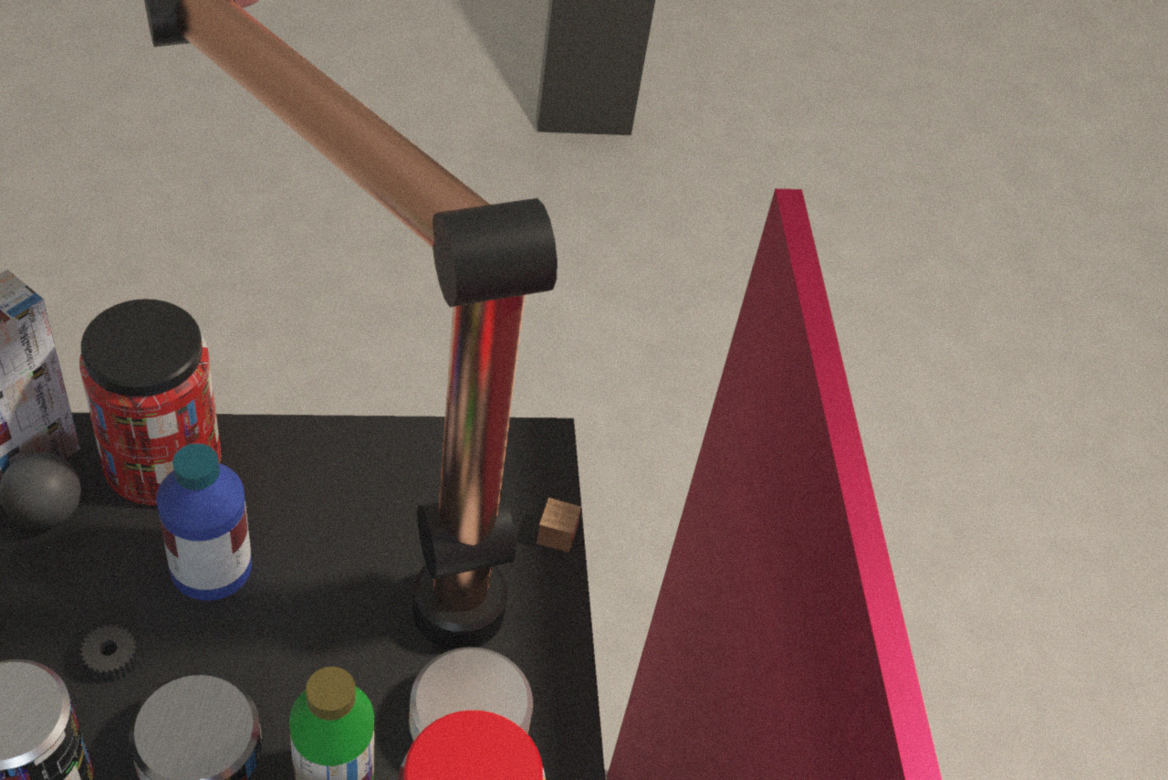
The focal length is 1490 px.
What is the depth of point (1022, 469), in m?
2.200
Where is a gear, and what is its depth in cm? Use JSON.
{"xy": [107, 644], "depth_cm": 105.3}
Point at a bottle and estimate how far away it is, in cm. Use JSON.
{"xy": [204, 524], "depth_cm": 102.5}
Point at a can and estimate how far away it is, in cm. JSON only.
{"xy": [195, 731], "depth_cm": 99.3}
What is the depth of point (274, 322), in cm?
221.6
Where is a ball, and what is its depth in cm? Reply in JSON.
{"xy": [40, 490], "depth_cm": 107.9}
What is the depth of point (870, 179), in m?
2.569
